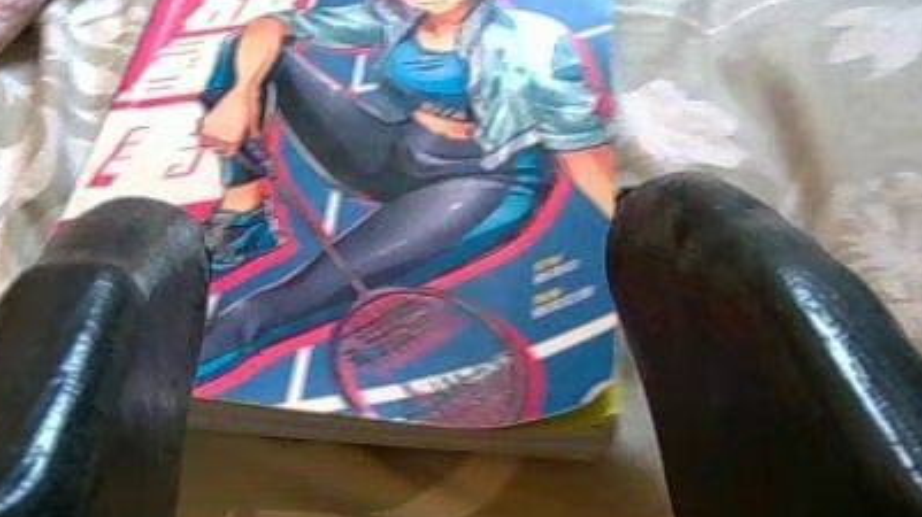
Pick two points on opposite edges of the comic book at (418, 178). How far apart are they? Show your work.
True span ~ 14.7 cm
Edge pixels: (78, 184), (612, 176)
Apparent span = sqrt((612 - 78)**2 + (184 - 176)**2) = 534 px
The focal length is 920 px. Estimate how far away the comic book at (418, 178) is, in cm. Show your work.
Depth = focal length * true span / apparent span = 920 * 14.7 / 534 = 25.3 cm
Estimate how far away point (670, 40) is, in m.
0.303
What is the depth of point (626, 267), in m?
0.101
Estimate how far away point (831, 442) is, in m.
0.061
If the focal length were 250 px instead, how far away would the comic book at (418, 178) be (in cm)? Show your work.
Depth = focal length * true span / apparent span = 250 * 14.7 / 534 = 6.9 cm
